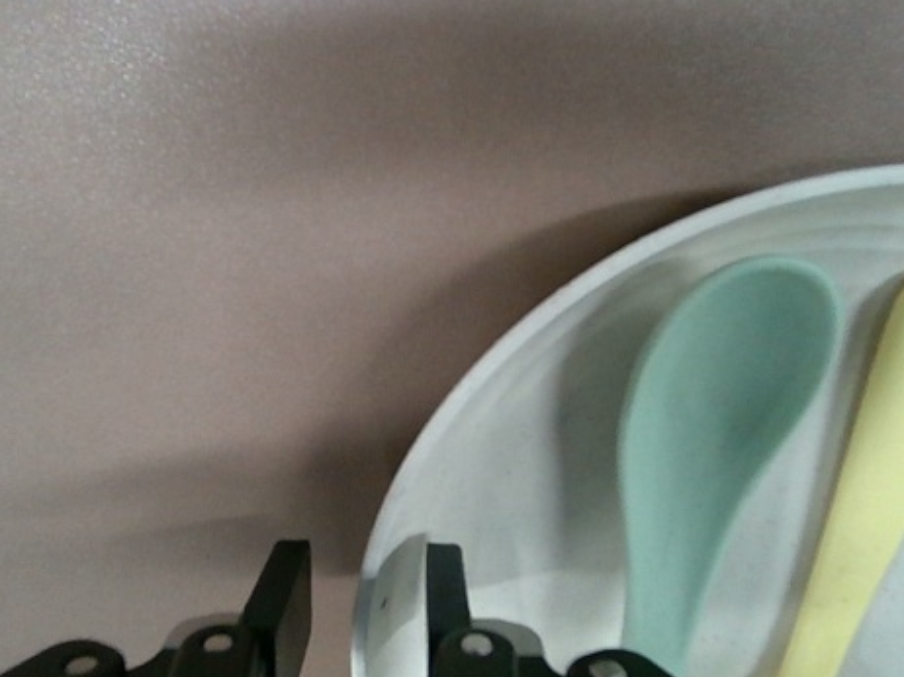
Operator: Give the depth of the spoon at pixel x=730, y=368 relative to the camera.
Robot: 14.6 cm.
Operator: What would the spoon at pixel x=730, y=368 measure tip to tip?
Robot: 7.5 cm.
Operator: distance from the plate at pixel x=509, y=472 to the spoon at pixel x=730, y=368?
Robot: 4.8 cm.
